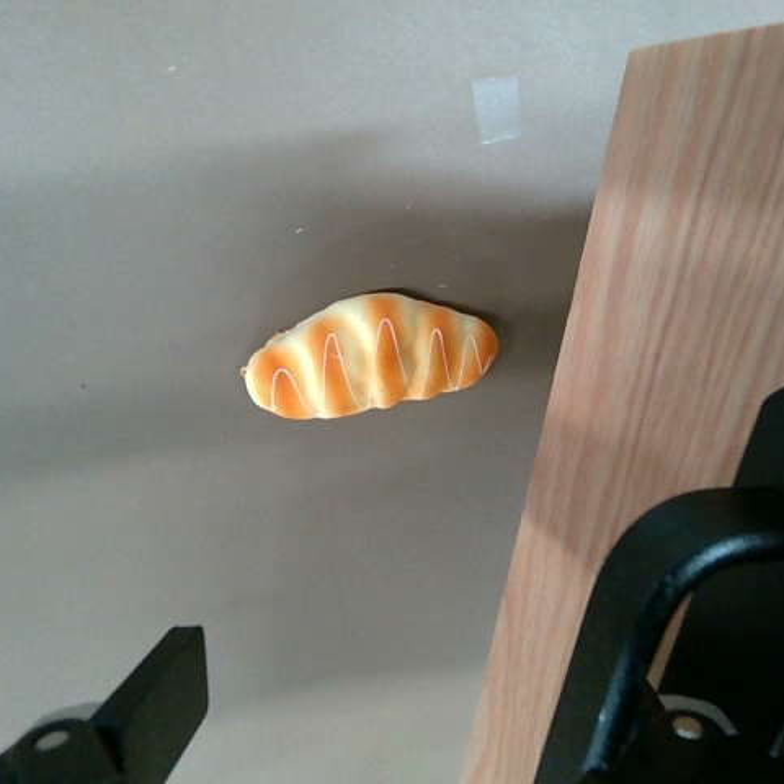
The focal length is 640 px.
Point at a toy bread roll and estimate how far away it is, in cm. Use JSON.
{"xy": [368, 355], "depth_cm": 31.9}
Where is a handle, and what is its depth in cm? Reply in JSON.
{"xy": [693, 574], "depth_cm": 10.7}
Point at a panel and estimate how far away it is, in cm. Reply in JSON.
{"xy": [726, 245], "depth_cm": 13.0}
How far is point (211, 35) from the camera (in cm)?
28.1
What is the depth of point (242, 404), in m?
0.351
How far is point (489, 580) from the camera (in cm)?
44.6
